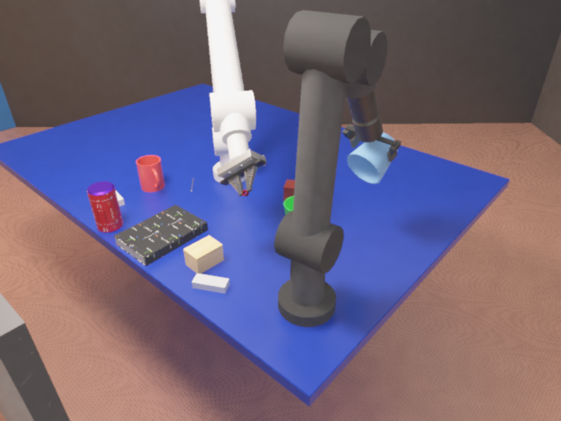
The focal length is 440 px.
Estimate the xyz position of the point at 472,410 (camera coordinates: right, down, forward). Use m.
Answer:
(0.644, 0.668, 1.463)

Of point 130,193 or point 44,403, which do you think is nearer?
point 44,403

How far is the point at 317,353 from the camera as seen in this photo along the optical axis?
0.820 metres

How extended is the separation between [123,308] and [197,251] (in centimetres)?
102.6

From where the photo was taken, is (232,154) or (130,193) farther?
(130,193)

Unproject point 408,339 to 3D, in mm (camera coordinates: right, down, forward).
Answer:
(503, 506, 1710)

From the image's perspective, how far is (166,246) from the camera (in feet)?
3.468

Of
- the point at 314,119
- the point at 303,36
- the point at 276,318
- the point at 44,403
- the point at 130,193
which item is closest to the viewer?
the point at 44,403

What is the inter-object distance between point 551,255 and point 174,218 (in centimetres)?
190.2

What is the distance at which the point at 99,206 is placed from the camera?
1.092 meters

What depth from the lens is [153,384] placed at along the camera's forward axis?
1.545 meters

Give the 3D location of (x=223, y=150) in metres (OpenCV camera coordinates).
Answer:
(-0.168, -0.179, 1.300)

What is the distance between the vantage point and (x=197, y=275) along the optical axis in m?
0.975

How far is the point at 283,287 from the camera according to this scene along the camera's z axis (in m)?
0.920

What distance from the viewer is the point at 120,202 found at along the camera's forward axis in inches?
48.98

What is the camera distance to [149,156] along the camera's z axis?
4.341ft

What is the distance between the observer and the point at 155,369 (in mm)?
1596

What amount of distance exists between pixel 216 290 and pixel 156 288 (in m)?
1.091

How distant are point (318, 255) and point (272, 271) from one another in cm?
26.7

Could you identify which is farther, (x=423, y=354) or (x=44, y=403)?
(x=423, y=354)

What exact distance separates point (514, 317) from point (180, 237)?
4.808 ft

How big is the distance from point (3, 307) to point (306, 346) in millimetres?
623

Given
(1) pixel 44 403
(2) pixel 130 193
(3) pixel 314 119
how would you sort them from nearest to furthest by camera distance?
(1) pixel 44 403, (3) pixel 314 119, (2) pixel 130 193
